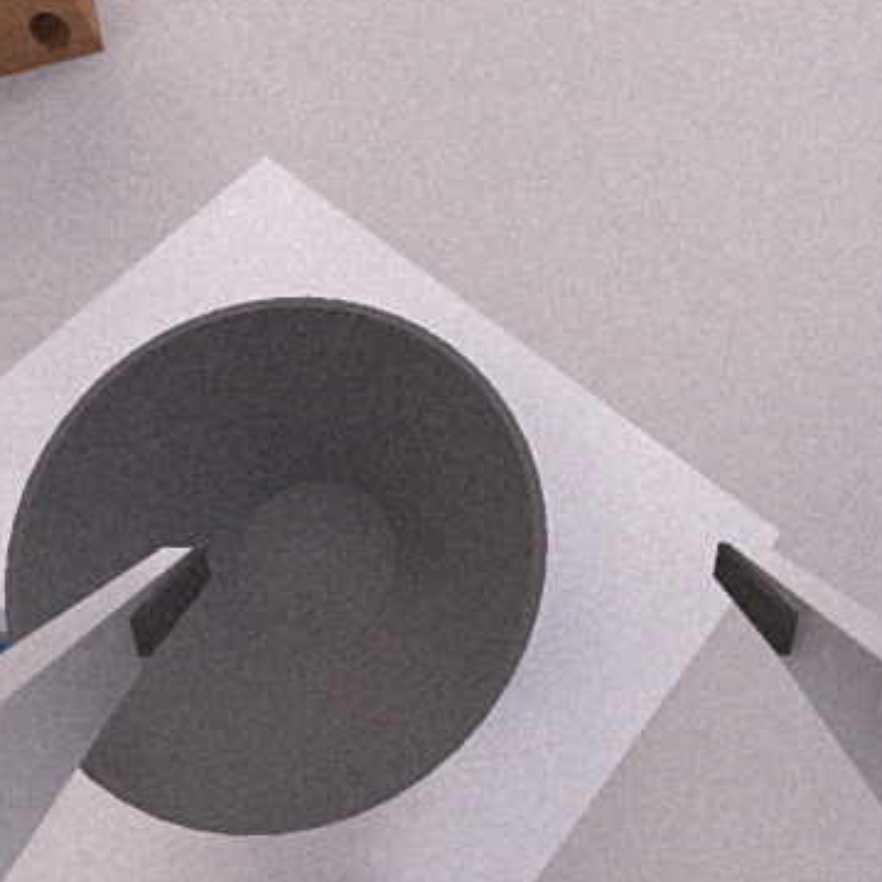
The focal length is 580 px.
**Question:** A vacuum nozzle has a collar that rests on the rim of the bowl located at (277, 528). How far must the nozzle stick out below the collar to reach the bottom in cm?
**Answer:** 4.7

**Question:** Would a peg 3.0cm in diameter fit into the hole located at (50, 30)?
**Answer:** no

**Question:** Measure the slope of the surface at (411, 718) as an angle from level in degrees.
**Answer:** 49

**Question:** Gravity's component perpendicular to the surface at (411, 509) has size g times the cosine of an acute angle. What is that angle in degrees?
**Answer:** 47

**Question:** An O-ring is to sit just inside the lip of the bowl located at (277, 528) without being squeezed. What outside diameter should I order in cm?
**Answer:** 13.9

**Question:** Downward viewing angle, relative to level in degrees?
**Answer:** 69

